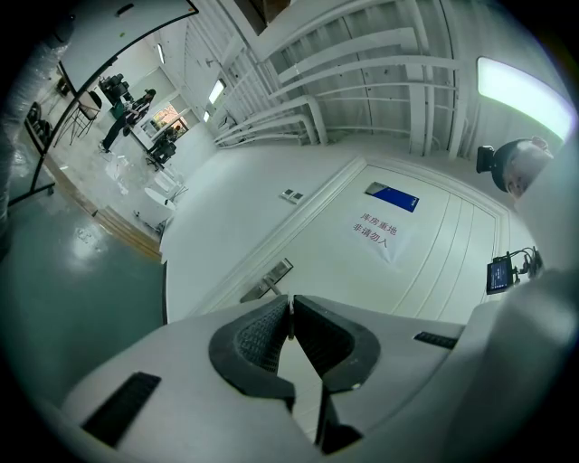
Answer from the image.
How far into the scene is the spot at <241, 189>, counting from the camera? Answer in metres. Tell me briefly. It's 1.449 meters away.
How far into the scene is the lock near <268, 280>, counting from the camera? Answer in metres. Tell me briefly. It's 0.658 meters away.
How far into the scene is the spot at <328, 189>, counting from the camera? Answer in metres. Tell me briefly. It's 0.844 meters away.
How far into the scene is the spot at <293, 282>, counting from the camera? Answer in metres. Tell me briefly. It's 0.613 meters away.
